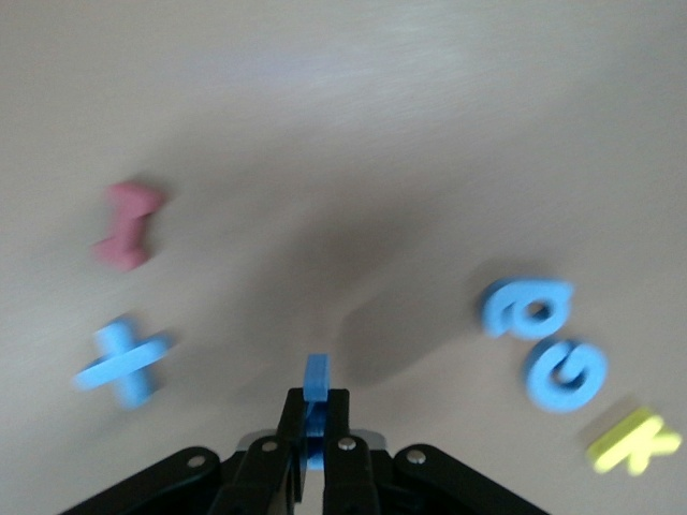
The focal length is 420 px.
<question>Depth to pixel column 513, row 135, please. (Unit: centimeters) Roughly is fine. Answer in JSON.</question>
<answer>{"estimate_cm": 16}</answer>
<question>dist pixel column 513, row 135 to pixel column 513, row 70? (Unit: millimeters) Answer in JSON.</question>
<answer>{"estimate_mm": 23}</answer>
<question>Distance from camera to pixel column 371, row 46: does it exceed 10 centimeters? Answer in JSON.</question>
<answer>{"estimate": true}</answer>
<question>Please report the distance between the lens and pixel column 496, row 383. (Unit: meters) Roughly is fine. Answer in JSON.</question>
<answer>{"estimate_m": 0.18}</answer>
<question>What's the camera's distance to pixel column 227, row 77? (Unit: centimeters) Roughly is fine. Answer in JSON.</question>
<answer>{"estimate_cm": 15}</answer>
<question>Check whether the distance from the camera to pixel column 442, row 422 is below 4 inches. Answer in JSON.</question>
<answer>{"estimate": false}</answer>
